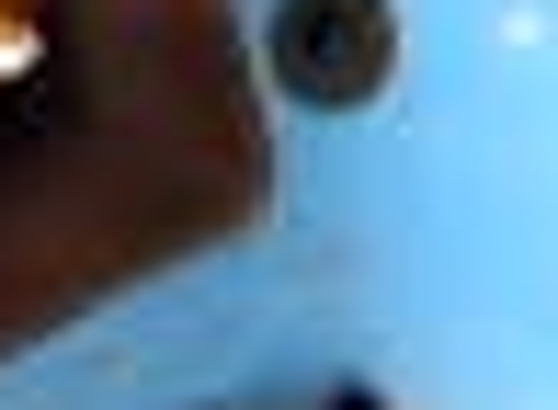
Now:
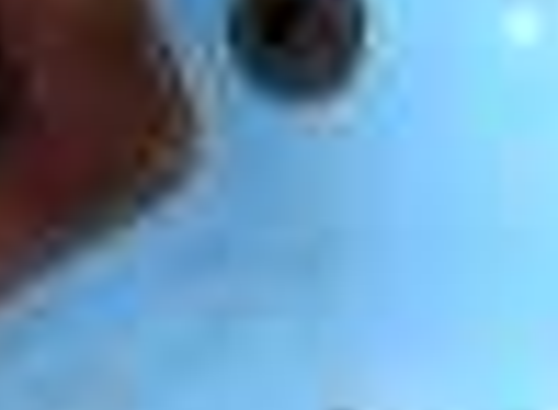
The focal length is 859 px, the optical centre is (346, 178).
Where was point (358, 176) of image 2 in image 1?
[379, 182]
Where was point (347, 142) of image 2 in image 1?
[371, 150]
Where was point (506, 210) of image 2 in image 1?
[511, 219]
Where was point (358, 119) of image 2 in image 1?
[383, 129]
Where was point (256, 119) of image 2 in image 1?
[288, 121]
